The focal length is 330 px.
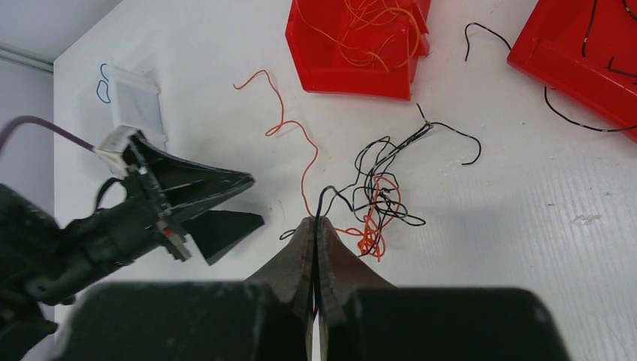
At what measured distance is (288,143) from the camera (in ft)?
1.311

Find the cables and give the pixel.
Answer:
(376, 204)

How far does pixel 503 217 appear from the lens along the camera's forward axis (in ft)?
0.908

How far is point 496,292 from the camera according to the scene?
3.2 cm

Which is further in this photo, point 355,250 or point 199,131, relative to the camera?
point 199,131

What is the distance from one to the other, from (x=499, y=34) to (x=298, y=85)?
0.218 metres

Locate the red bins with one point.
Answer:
[353, 53]

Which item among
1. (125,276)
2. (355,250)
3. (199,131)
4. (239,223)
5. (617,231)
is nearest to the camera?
(617,231)

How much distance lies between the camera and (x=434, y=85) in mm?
316

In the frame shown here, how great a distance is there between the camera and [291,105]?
403 millimetres

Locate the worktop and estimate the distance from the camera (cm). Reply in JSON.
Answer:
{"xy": [526, 226], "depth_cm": 26.8}

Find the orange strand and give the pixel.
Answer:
(282, 123)

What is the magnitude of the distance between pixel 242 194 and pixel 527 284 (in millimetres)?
327

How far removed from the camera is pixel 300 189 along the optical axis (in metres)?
0.385

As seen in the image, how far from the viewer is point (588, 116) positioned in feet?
0.830

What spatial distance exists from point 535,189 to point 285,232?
0.258m

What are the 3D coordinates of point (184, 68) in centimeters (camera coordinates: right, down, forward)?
(-21.6, -18.5, 51.8)

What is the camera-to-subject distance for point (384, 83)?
0.988 ft

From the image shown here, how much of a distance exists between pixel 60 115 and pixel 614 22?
0.947m

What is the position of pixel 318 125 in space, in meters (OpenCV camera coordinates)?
(-0.001, -0.067, 0.380)

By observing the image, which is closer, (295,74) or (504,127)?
(504,127)
